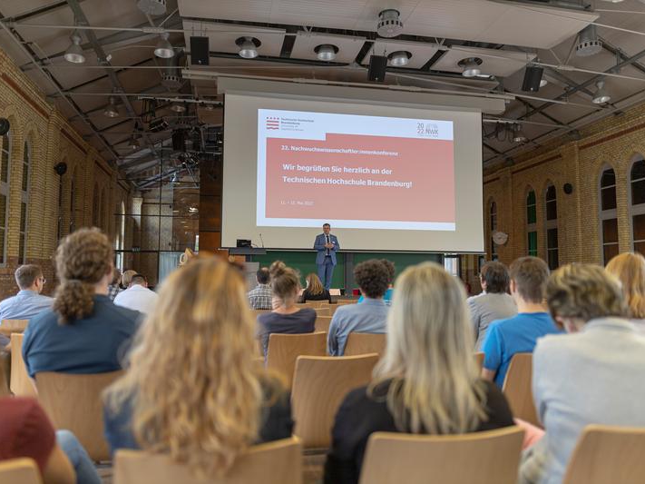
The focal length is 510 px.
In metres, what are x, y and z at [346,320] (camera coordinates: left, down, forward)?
(-0.14, 0.47, 3.07)

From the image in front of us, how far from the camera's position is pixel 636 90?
1108cm

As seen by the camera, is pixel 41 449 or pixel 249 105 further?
pixel 249 105

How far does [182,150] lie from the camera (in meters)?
13.8

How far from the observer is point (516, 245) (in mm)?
16258

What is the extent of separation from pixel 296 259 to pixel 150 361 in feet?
29.0

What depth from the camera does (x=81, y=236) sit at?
7.10 ft

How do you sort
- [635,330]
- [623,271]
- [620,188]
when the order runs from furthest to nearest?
1. [620,188]
2. [623,271]
3. [635,330]

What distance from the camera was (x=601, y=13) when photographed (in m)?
8.78

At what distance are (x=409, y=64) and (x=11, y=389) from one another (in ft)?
30.2

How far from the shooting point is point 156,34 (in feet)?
29.4

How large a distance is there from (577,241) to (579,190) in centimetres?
135

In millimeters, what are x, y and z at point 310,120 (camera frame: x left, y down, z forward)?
(221, -2259, 9466)

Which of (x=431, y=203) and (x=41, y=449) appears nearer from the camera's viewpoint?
(x=41, y=449)

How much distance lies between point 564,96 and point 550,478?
12.3 metres

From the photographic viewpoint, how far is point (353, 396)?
52.0 inches

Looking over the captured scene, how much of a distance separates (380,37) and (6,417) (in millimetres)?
9018

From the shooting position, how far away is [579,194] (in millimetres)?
13526

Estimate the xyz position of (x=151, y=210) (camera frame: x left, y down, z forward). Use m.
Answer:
(6.12, -1.14, 18.18)

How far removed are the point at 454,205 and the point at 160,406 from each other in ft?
31.0

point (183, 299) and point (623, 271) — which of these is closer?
point (183, 299)

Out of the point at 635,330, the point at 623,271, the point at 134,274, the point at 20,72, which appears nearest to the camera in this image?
the point at 635,330

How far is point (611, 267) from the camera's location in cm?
269
